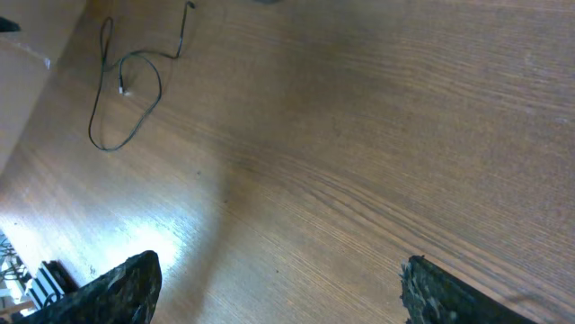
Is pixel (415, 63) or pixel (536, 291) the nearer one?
Pixel (536, 291)
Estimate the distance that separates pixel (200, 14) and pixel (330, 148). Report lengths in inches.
Roughly 14.3 inches
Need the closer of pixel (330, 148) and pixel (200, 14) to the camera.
Pixel (330, 148)
